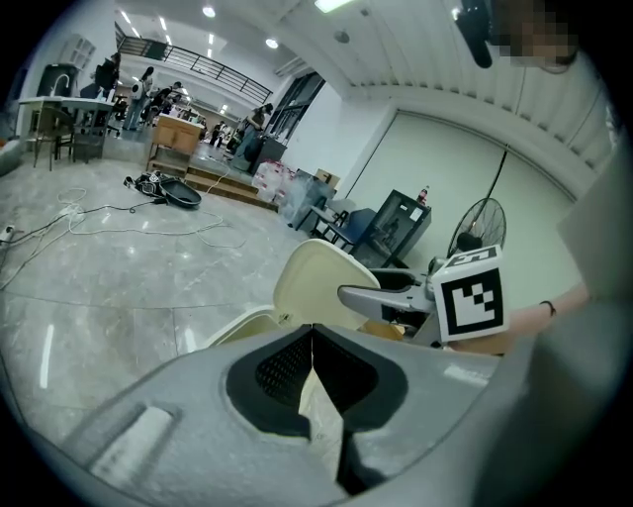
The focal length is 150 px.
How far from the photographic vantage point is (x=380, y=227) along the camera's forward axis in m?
1.268

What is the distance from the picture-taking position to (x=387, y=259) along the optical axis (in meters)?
1.204

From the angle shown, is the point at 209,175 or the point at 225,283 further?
the point at 209,175

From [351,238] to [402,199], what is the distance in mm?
652

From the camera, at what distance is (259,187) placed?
2.266 m

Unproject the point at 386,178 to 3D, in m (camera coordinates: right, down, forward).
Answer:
(1.088, -1.077, 1.954)

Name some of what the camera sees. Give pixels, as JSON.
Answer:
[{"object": "lid", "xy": [316, 278]}]

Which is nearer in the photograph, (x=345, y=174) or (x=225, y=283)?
(x=225, y=283)

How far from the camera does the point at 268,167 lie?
2.175 metres

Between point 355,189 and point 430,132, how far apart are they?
4.831ft

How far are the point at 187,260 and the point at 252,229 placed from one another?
837 mm

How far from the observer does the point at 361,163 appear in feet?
7.027

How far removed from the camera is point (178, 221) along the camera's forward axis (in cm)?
93.9

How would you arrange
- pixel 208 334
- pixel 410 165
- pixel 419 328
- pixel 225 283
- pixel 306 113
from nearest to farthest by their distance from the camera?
pixel 419 328 → pixel 208 334 → pixel 225 283 → pixel 410 165 → pixel 306 113

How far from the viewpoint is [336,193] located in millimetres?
2281

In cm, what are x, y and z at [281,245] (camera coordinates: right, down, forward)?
(-33.5, -6.8, 157.8)

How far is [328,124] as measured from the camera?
2.492 m

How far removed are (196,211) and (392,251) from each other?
5.982ft
